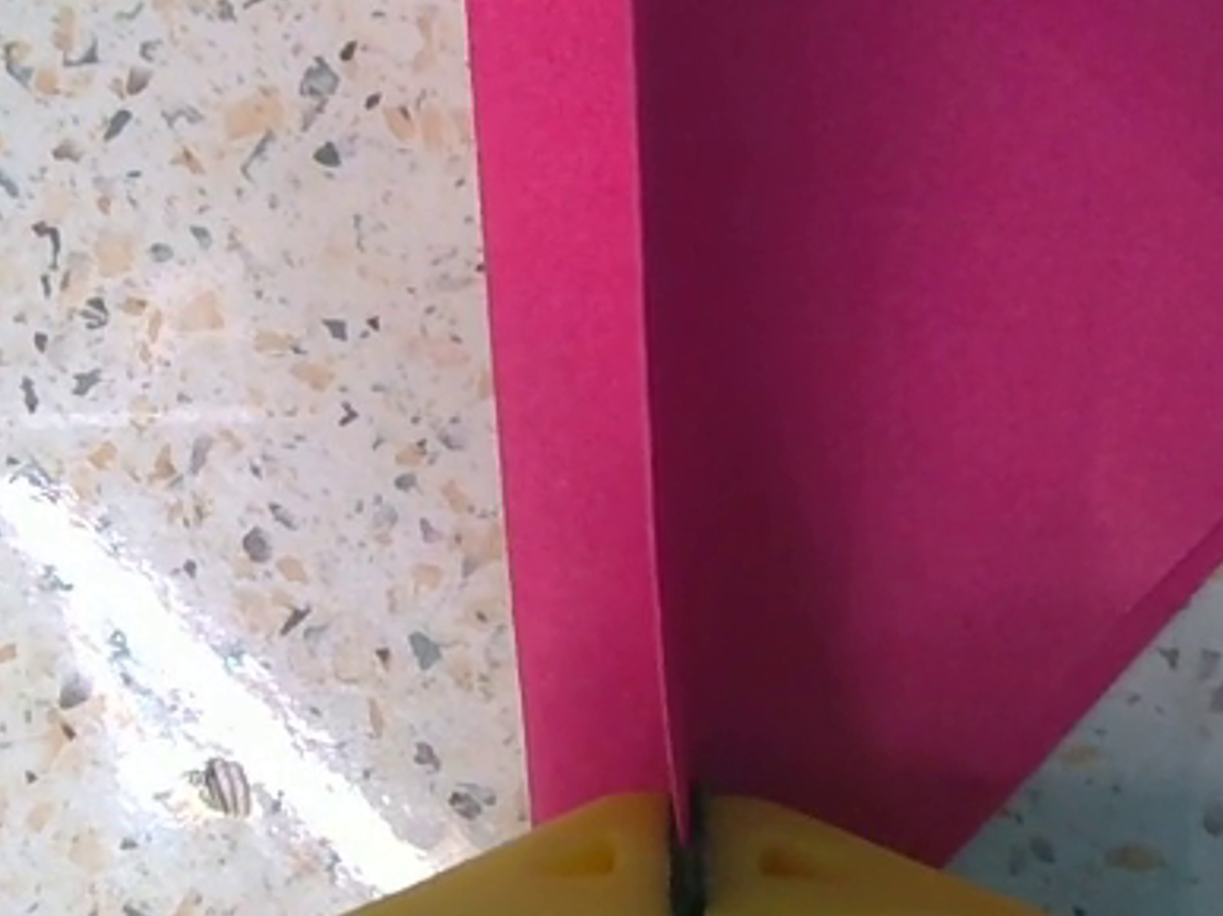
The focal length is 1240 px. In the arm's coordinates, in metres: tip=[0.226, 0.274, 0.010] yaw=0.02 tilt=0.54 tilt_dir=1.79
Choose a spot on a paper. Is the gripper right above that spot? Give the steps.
Paper: at (1069, 36)
Spot straight below the gripper: (691, 859)
Error right in the picture ~ 0.029 m
Error up in the picture ~ 0.061 m
Picture right, in the arm's axes = (cos(yaw), sin(yaw)) = (cos(0.02), sin(0.02)) = (1.000, 0.020)
Picture up, in the arm's axes = (-sin(yaw), cos(yaw)) = (-0.020, 1.000)
Move = error right * picture right + error up * picture up = 0.029 * (1.000, 0.020) + 0.061 * (-0.020, 1.000) = (0.028, 0.062) m
Target = tip + move = (0.226, 0.274) + (0.028, 0.062) = (0.254, 0.336) m
Distance to move = sqrt(0.028**2 + 0.062**2) = 0.068 m
Lined up (within 0.02 m)? 0.068 >= 0.02, so no
